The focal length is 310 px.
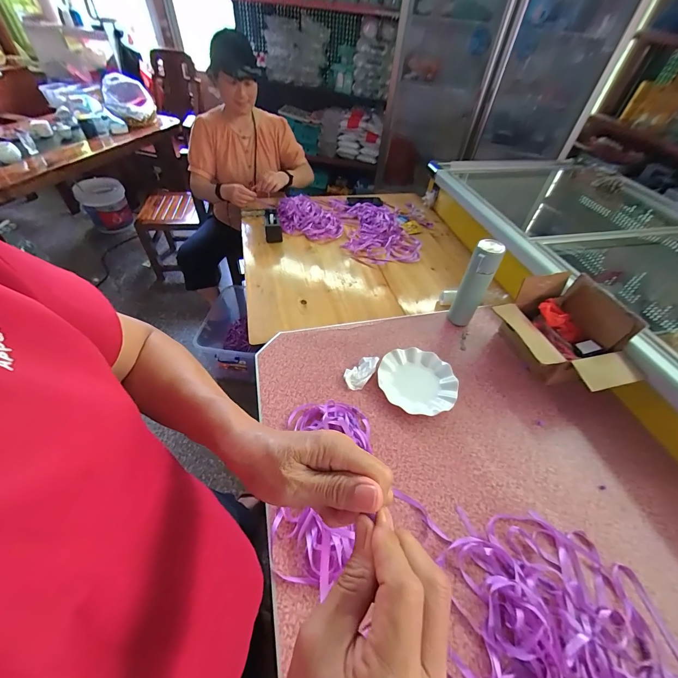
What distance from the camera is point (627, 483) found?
0.605 meters

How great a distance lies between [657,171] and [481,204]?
1.210 m

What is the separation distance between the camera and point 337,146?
2.373 m

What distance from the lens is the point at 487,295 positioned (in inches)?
37.53

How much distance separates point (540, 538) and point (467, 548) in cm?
13.8

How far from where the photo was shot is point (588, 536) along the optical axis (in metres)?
0.543

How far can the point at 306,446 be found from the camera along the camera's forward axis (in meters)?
0.222

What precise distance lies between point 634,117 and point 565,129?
37.6cm

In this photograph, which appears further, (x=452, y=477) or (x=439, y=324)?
(x=439, y=324)

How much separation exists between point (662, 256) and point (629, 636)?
189.4cm

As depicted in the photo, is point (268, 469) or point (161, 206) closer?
point (268, 469)

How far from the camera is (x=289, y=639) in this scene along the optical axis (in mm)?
445

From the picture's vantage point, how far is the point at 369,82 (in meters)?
2.091

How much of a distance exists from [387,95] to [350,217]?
4.212 feet

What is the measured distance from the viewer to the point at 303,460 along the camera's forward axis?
0.709 ft

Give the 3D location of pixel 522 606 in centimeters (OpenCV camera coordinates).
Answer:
(27.2, 39.6, 45.9)

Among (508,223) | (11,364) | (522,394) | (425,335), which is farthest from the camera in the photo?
(508,223)

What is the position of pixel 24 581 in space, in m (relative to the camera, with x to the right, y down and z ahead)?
(-0.139, 0.108, 0.137)

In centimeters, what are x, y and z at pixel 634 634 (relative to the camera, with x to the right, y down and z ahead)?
(43.9, 44.0, 46.0)

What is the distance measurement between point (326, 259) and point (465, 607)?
3.284 ft

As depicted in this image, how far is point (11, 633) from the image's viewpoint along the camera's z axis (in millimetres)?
128

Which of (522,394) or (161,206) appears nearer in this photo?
(522,394)

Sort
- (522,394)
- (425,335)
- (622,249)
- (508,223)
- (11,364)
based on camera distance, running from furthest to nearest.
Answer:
(622,249)
(508,223)
(425,335)
(522,394)
(11,364)
